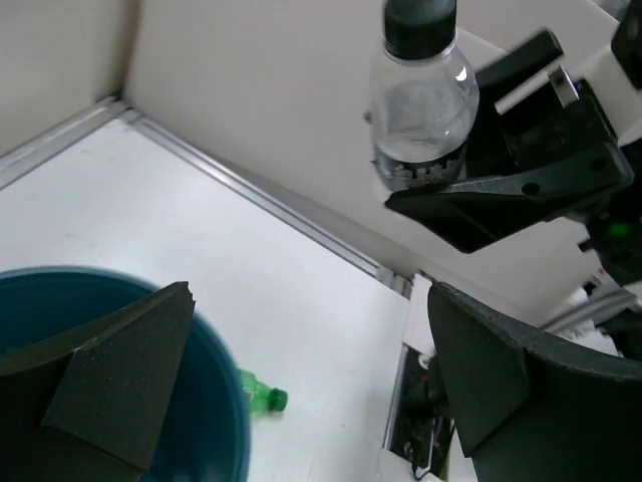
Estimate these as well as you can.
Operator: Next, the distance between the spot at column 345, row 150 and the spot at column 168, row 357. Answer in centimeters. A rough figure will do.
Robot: 68
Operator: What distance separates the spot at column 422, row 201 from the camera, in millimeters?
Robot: 228
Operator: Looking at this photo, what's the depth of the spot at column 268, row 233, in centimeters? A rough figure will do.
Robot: 76
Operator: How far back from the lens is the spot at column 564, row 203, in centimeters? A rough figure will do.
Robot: 21
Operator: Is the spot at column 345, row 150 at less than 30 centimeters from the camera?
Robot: No.
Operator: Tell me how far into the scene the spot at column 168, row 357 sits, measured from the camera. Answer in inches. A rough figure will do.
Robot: 5
